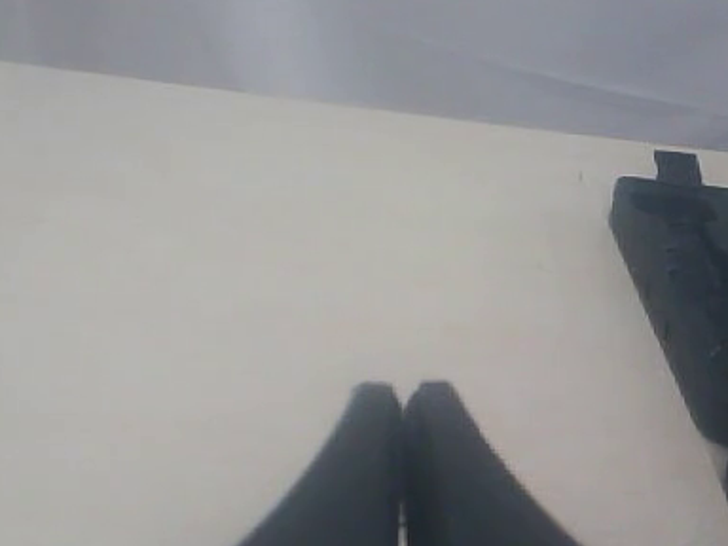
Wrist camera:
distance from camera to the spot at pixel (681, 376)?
17.2 inches.

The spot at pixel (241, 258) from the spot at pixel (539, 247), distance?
6.8 inches.

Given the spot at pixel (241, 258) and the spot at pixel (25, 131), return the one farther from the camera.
The spot at pixel (25, 131).

